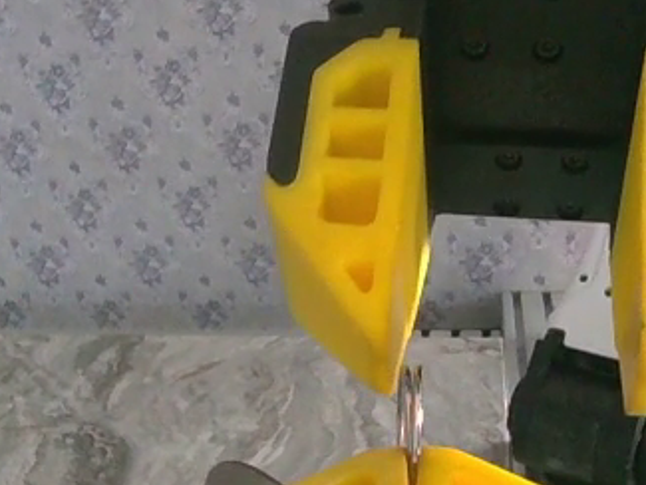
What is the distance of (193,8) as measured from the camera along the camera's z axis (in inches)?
28.16

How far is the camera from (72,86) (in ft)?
2.53

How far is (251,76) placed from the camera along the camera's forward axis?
73.4 centimetres

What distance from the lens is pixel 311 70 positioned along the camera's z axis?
14.9 centimetres

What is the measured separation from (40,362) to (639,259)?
0.71m

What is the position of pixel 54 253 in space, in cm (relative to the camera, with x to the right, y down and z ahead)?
(-28.5, 1.1, 86.2)

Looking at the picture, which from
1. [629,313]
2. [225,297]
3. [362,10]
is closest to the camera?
[629,313]

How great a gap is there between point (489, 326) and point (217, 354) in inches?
10.96

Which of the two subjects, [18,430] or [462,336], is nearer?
[18,430]

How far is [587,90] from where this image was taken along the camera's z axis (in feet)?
0.55

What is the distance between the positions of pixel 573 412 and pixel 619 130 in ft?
0.91

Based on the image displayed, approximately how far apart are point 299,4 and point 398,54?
57.8cm

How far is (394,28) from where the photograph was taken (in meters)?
0.15

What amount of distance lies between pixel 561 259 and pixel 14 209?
0.57 m

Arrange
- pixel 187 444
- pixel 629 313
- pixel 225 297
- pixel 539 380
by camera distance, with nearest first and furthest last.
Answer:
pixel 629 313, pixel 539 380, pixel 187 444, pixel 225 297

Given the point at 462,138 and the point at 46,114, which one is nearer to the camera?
the point at 462,138

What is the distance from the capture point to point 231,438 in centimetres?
63.3

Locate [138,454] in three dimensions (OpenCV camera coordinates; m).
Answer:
(-0.142, 0.164, 0.628)

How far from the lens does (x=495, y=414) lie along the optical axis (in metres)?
0.62

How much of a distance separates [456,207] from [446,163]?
0.01 metres

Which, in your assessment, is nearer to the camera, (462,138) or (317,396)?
(462,138)

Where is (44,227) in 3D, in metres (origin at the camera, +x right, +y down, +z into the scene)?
(-0.291, -0.016, 0.850)

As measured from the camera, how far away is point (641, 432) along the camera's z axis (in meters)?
0.41
